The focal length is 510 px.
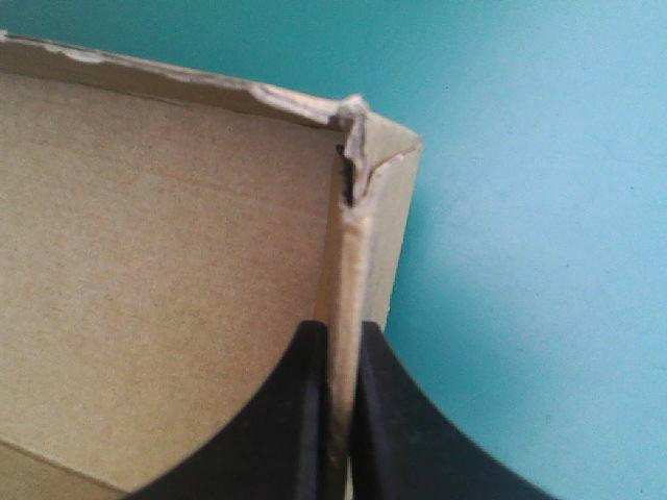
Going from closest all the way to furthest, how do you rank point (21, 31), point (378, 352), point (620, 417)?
point (378, 352)
point (620, 417)
point (21, 31)

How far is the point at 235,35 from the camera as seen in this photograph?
24.5 centimetres

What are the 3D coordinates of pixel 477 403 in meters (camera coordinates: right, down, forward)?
(0.058, 0.071, 0.207)

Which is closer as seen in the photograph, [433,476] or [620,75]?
[433,476]

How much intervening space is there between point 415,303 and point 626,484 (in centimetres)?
10.1

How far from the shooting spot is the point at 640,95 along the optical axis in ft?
0.68

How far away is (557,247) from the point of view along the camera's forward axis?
206mm

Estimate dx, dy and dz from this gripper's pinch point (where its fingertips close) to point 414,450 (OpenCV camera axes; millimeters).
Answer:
(10, -1, -51)

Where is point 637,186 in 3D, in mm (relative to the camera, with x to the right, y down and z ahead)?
(119, -15, 202)

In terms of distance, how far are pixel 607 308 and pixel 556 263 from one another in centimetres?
2.5

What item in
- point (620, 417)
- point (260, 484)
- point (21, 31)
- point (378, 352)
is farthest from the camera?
point (21, 31)

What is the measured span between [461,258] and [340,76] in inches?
3.84

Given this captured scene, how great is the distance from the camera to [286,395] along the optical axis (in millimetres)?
86

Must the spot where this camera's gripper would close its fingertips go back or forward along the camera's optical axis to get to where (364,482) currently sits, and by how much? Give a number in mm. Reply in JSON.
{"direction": "back", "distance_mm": 41}

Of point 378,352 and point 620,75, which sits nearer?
point 378,352

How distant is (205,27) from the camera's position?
9.80 inches

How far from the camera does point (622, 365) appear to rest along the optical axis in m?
0.20

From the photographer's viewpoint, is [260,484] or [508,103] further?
[508,103]

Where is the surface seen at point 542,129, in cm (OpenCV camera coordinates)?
(8.6, -3.9, 21.2)

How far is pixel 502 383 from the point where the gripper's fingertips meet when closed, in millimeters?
110

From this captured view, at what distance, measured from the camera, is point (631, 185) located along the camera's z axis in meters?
0.20

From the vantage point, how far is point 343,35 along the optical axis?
0.23 metres

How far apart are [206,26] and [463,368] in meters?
0.20

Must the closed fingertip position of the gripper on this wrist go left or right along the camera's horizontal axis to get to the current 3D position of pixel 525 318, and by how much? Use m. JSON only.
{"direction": "right", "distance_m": 0.076}

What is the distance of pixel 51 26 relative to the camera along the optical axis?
26.8cm

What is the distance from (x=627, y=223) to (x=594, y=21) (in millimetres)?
84

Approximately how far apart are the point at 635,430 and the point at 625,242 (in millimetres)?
71
